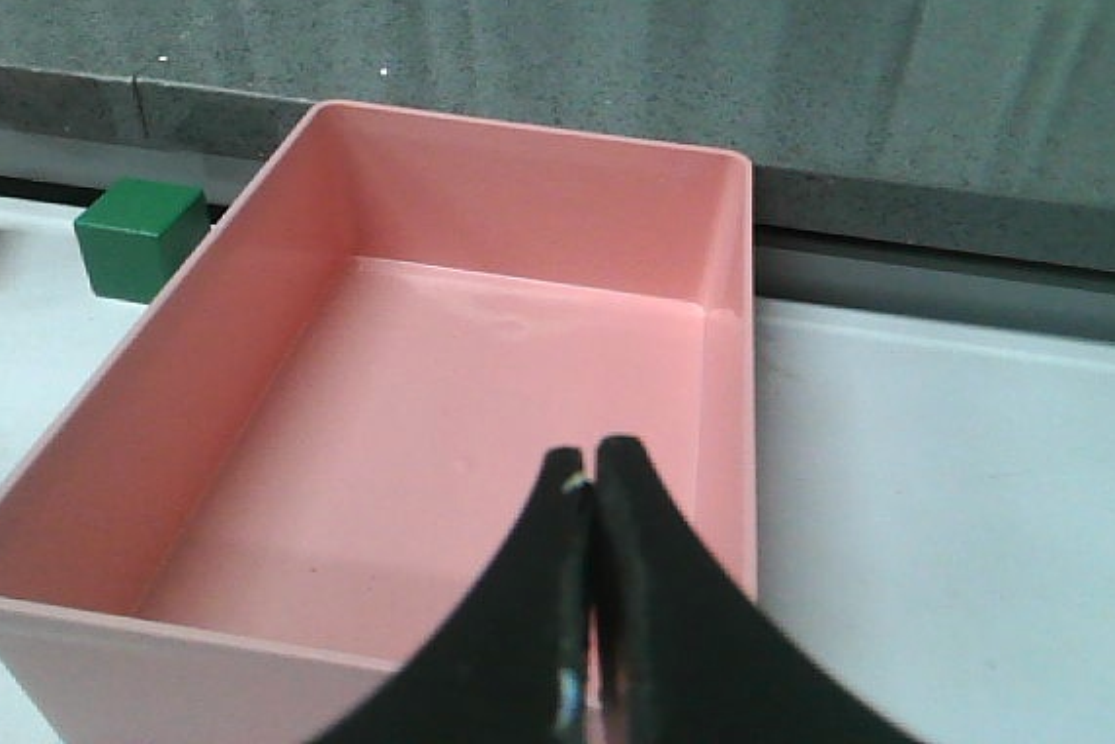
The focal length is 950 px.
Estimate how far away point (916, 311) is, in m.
0.570
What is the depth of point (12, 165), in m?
0.589
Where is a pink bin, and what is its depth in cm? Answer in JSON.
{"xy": [434, 299], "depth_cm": 53.8}
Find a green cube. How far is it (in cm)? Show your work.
Location: (139, 231)
Opposite edges: (92, 285), (177, 185)
Span in pixels = sqrt((177 - 92)^2 + (285 - 185)^2) = 131 px
True span ≈ 6.9 cm
Depth = focal length * true span / span in pixels = 950 * 6.9 / 131 = 50.0 cm
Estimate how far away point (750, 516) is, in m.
0.312
